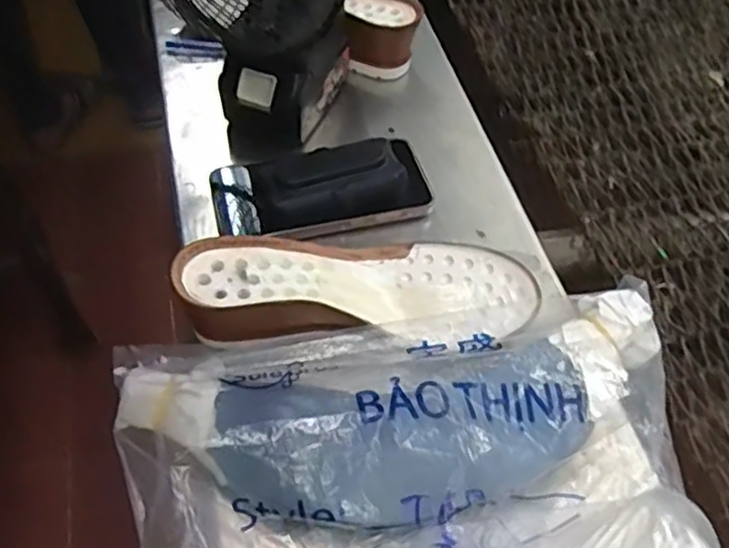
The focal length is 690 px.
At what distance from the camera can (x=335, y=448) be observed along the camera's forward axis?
36.2 cm

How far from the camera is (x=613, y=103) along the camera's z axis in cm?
67.5

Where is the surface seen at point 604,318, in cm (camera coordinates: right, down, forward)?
(15.2, 2.8, 44.1)

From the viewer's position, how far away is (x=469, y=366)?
1.330ft

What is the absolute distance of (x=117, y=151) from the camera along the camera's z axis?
5.588 ft

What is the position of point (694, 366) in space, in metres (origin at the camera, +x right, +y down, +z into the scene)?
(0.237, 0.067, 0.501)

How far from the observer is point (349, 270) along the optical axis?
1.550 feet

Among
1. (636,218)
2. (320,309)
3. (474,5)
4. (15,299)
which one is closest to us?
(320,309)

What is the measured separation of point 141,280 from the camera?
68.85 inches

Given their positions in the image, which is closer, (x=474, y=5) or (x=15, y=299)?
(x=474, y=5)

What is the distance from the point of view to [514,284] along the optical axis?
0.468 m

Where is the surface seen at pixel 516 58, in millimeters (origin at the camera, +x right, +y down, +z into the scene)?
(155, -219, 716)

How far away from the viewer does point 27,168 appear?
1.692m

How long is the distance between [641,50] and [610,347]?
439 mm

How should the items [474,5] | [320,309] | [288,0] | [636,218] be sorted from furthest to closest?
1. [474,5]
2. [636,218]
3. [288,0]
4. [320,309]

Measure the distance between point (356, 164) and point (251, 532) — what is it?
0.270 meters

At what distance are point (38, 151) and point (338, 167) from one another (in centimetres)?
140.8

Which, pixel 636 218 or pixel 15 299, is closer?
pixel 636 218

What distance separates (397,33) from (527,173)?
0.541ft

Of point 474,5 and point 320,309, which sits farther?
point 474,5

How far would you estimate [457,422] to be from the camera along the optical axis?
36.8cm

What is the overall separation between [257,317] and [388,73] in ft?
1.022

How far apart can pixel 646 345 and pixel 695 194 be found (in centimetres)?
22.0
